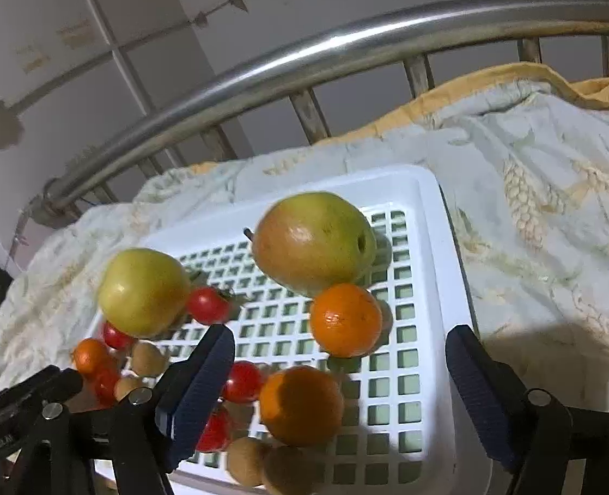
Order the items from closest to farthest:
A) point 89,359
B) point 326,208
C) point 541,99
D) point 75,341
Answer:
point 326,208 → point 89,359 → point 541,99 → point 75,341

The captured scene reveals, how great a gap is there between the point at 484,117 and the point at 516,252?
17.8 cm

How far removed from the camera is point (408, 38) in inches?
11.61

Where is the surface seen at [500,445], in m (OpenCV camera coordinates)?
(0.046, 0.049, 0.060)

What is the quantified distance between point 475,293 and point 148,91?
119.5 cm

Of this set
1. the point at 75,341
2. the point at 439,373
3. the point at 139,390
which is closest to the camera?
the point at 139,390

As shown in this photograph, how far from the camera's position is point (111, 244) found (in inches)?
17.21

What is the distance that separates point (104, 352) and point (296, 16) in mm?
1380

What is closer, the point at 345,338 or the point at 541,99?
the point at 345,338

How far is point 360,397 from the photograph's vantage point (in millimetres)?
162

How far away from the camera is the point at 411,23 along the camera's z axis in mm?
285

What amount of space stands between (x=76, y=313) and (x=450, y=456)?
1.438 ft

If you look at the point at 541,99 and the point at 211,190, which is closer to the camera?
the point at 541,99

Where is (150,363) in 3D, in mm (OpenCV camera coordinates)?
(-115, 85, 220)

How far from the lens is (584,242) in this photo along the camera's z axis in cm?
16.1

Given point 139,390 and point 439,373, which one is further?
point 439,373

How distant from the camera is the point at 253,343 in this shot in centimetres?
21.8

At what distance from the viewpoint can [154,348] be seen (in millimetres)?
229

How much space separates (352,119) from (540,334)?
1.368 m

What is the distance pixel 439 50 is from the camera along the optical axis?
301 millimetres

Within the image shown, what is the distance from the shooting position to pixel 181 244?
1.127ft

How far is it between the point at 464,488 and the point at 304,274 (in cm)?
13.8

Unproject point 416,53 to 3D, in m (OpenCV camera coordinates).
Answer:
(0.119, -0.213, 0.308)
